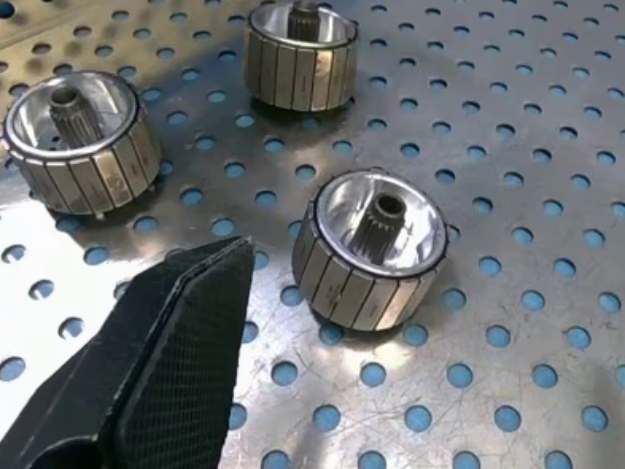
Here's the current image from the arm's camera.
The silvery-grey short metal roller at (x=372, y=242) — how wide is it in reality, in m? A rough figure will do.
0.03 m
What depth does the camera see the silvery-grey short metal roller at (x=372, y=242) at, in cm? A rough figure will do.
15 cm
